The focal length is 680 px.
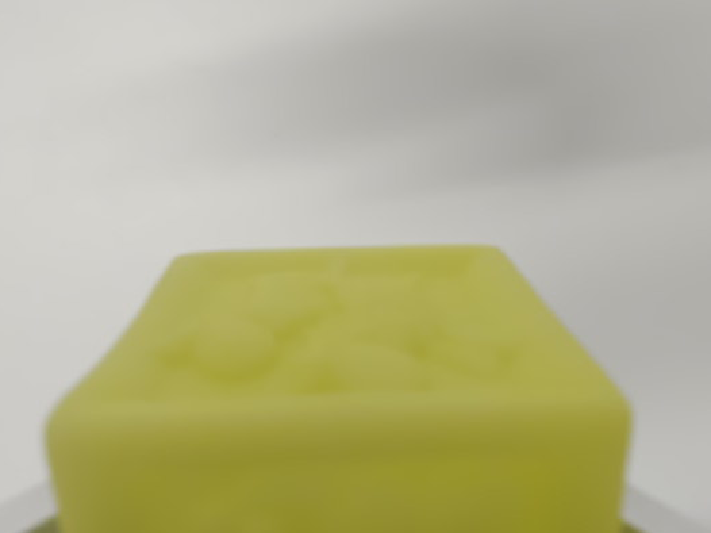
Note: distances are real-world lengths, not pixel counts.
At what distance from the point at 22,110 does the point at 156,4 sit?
7.5 centimetres

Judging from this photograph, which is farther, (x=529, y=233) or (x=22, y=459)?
(x=22, y=459)

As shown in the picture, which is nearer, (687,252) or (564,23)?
(564,23)

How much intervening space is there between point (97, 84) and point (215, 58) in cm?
5.2

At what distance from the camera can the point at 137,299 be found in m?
0.319

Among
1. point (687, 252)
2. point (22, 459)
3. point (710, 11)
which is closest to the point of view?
point (710, 11)

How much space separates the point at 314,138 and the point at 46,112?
116mm

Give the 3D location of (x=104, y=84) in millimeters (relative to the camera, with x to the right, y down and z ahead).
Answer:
(-107, -78, 291)

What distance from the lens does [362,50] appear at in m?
0.286

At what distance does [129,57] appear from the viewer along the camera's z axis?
0.288m

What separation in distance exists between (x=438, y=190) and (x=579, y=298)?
8.2cm

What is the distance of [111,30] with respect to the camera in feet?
0.935

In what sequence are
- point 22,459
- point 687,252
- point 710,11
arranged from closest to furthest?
point 710,11 < point 687,252 < point 22,459

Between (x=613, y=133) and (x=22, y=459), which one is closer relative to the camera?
(x=613, y=133)

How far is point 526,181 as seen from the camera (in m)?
0.300

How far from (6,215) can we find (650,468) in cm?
32.5

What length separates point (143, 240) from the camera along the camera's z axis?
311 millimetres

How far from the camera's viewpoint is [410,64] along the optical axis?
0.287m

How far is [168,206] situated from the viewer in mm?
306

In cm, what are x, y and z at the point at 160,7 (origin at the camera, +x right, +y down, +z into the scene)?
(-8.1, -10.7, 28.2)

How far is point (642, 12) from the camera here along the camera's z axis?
27.9cm

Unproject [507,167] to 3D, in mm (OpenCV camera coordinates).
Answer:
(66, -43, 299)

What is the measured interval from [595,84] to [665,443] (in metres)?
0.173
